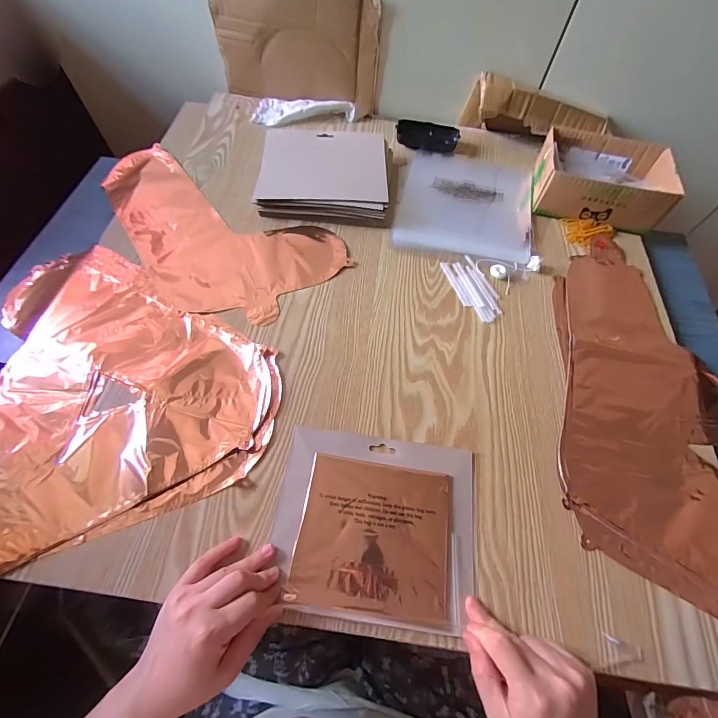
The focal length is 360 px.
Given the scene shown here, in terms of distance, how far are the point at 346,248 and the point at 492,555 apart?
42.3 cm

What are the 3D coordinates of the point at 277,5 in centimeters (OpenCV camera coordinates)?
(-13.1, -57.1, 57.9)

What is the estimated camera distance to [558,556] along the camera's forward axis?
34.9 centimetres

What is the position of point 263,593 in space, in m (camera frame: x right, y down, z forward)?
(-0.083, 0.202, 0.309)

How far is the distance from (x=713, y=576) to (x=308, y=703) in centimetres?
42.7

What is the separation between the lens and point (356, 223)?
551 mm

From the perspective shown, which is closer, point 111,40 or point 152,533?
point 152,533

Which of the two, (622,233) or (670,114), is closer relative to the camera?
(622,233)

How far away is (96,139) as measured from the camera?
3.286ft

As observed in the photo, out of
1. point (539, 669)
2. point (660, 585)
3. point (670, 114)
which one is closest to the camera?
point (539, 669)

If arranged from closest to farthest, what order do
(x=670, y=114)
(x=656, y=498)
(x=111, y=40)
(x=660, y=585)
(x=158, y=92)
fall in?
(x=660, y=585)
(x=656, y=498)
(x=670, y=114)
(x=111, y=40)
(x=158, y=92)

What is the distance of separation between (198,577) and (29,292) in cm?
46.5

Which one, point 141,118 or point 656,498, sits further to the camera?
point 141,118

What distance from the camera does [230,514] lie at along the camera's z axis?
354 mm

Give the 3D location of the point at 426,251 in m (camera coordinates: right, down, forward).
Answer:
(0.101, -0.161, 0.537)

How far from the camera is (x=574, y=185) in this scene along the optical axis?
0.526 meters

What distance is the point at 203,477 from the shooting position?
369mm

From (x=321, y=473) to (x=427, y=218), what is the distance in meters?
0.420

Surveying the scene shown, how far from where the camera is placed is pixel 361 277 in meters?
0.506

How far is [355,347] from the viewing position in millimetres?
452

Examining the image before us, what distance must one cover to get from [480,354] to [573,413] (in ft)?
0.402

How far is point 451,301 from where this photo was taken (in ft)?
1.613

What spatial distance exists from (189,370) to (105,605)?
0.649m
